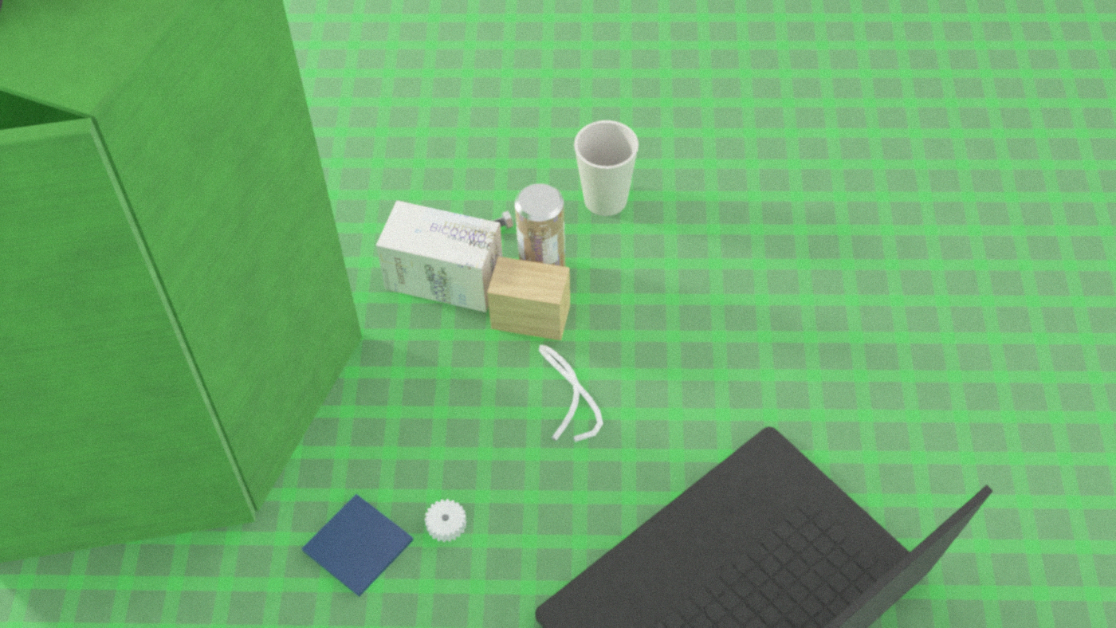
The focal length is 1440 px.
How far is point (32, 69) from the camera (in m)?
1.045
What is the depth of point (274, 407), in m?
1.465
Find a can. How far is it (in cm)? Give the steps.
Location: (540, 225)
Edge pixels: (538, 183), (541, 262)
Size in pixels = √((541 − 538)² + (262 − 183)²) = 79 px
Actual size ≈ 9.0 cm
Depth = focal length × actual size ÷ size in pixels = 1440 × 9.0 ÷ 79 = 164.1 cm
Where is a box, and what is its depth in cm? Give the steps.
Location: (439, 255)
Edge pixels: (378, 241), (494, 268)
Size in pixels = √((494 − 378)² + (268 − 241)²) = 119 px
Actual size ≈ 13.3 cm
Depth = focal length × actual size ÷ size in pixels = 1440 × 13.3 ÷ 119 = 160.9 cm
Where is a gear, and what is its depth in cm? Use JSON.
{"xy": [448, 515], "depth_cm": 148.7}
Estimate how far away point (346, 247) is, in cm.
170.8
